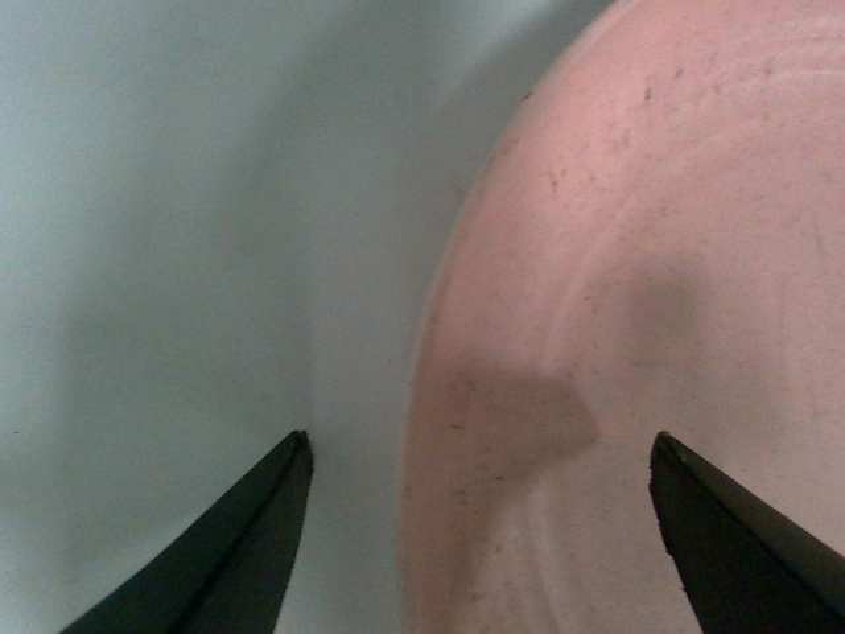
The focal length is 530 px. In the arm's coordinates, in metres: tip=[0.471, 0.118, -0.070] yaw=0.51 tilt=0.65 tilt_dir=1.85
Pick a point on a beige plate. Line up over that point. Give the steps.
Beige plate: at (641, 280)
Where the gripper would land: (468, 435)
Error right in the picture ≈ 0.036 m
Error up in the picture ≈ 0.033 m
Picture right, in the arm's axes = (cos(yaw), sin(yaw)) = (cos(0.51), sin(0.51)) = (0.873, 0.488)
Picture up, in the arm's axes = (-sin(yaw), cos(yaw)) = (-0.488, 0.873)
Move = error right × picture right + error up × picture up = 0.036 × (0.873, 0.488) + 0.033 × (-0.488, 0.873) = (0.015, 0.046) m
Target = tip + move = (0.471, 0.118) + (0.015, 0.046) = (0.486, 0.164) m
Distance to move = √(0.015² + 0.046²) = 0.048 m
Lined up before the move (within 0.02 m)? 0.048 ≥ 0.02, so no
